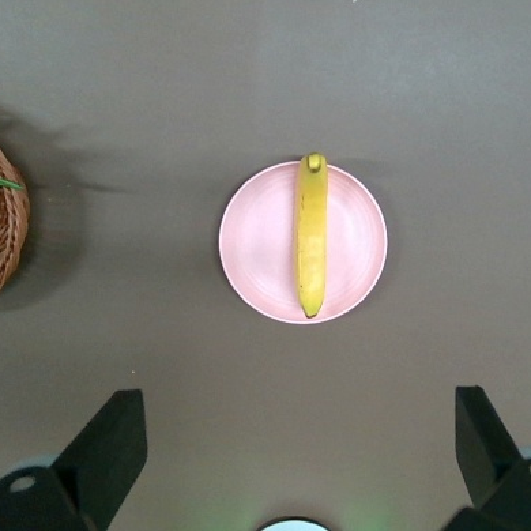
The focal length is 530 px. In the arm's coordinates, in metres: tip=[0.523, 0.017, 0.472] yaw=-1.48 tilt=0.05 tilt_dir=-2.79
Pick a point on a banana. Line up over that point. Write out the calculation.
Banana: at (312, 183)
Going straight down, the gripper lands at: (316, 197)
Offset right in the picture ≈ -0.004 m
Offset up in the picture ≈ 0.015 m
Picture right, in the arm's axes = (cos(yaw), sin(yaw)) = (cos(-1.48), sin(-1.48)) = (0.091, -0.996)
Picture up, in the arm's axes = (-sin(yaw), cos(yaw)) = (0.996, 0.091)
Move = offset right · picture right + offset up · picture up = -0.004 · (0.091, -0.996) + 0.015 · (0.996, 0.091) = (0.015, 0.005) m
Target = tip + move = (0.523, 0.017) + (0.015, 0.005) = (0.538, 0.022) m
Distance to move = √(0.015² + 0.005²) = 0.016 m
Lined up before the move (within 0.02 m)? 0.016 < 0.02, so yes
